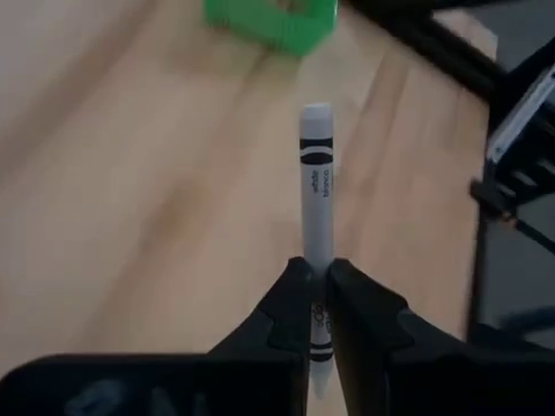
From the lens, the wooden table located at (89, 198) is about 312 millimeters away.
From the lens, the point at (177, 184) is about 345 millimeters away.
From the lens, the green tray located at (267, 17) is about 409 millimeters away.
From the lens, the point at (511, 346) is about 417 millimeters away.
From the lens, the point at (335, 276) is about 89 millimeters away.
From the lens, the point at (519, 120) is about 518 millimeters away.
